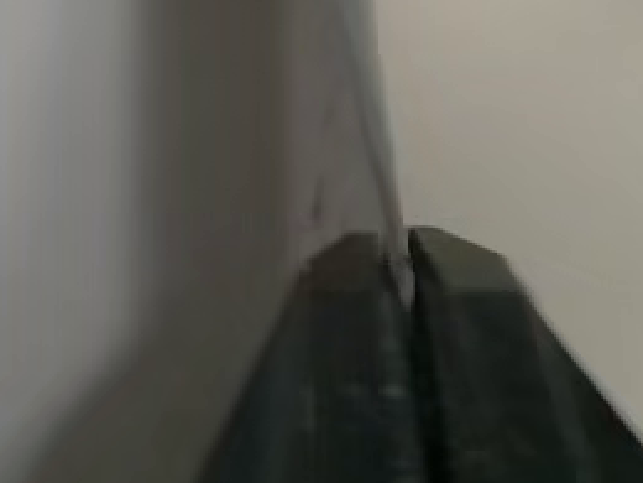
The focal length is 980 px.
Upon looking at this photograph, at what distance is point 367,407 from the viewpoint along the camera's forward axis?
0.066 metres

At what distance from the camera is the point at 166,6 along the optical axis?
13.1 centimetres

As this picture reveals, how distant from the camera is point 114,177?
0.383 ft

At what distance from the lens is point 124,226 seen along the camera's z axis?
113 mm

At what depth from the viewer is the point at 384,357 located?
7.0 centimetres

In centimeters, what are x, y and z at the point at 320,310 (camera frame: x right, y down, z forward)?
(0.0, 0.5, 7.5)

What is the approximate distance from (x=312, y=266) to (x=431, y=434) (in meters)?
0.020

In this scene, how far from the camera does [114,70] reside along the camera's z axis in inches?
4.92

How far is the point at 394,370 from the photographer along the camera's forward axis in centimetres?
6.9

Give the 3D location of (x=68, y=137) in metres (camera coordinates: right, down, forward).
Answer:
(-0.031, -0.013, 0.119)

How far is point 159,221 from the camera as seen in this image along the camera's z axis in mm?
114

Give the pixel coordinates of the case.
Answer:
(325, 1)
